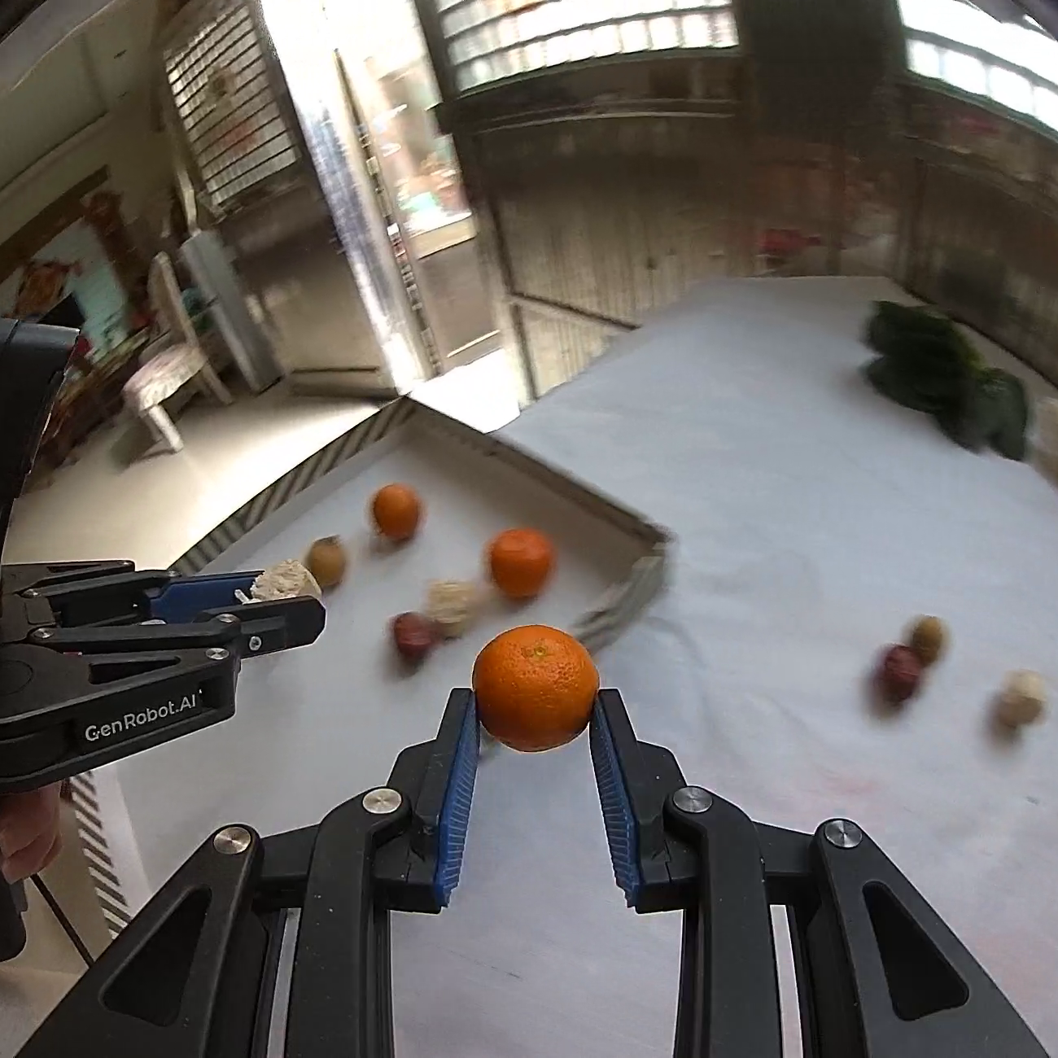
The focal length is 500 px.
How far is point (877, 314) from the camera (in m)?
0.281
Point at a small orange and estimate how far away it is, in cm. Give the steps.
Pixel: (531, 677)
Edge pixels: (525, 626), (548, 749)
Apparent size = sqrt((548 - 525)**2 + (749 - 626)**2) = 125 px
Physical size ~ 3.0 cm
Depth = focal length * physical size / apparent size = 500 * 3.0 / 125 = 12.0 cm
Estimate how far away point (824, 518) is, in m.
0.243
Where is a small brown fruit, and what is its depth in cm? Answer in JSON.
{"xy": [925, 633], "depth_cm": 17.0}
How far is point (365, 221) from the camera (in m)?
1.391
